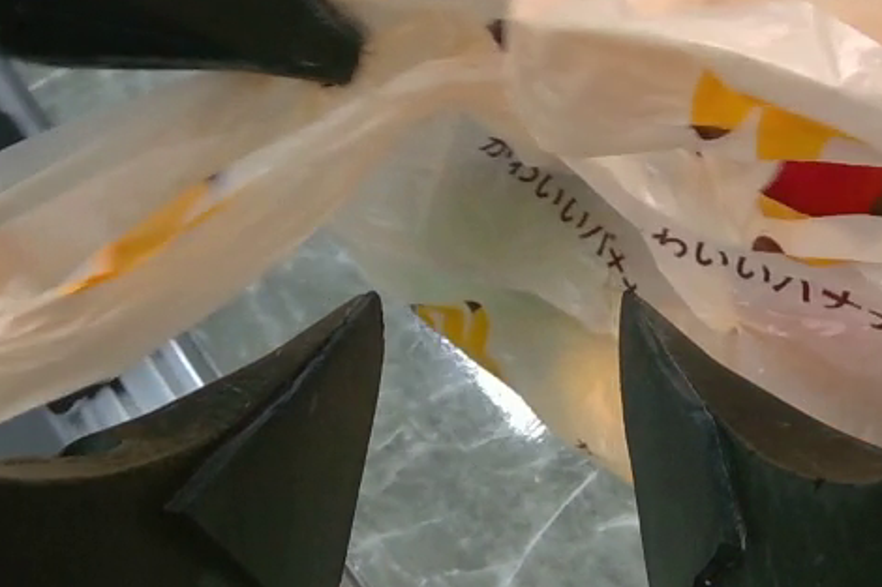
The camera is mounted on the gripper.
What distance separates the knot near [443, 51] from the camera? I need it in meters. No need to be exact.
Roughly 0.18 meters
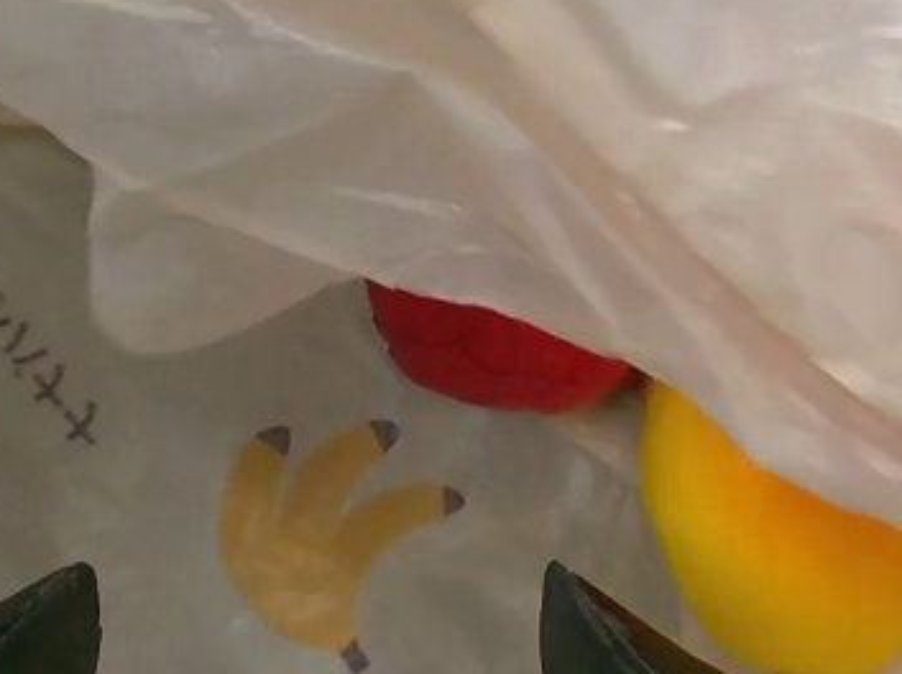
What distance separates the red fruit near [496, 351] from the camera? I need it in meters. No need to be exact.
Roughly 0.20 meters
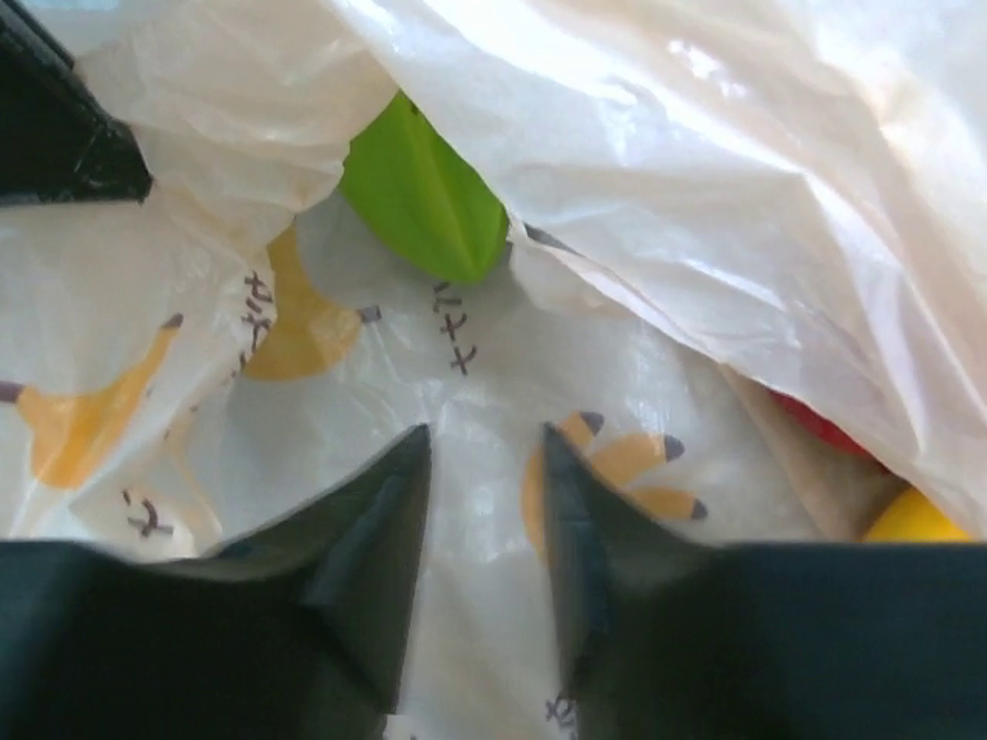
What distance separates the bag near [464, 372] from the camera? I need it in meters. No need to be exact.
Roughly 0.21 meters
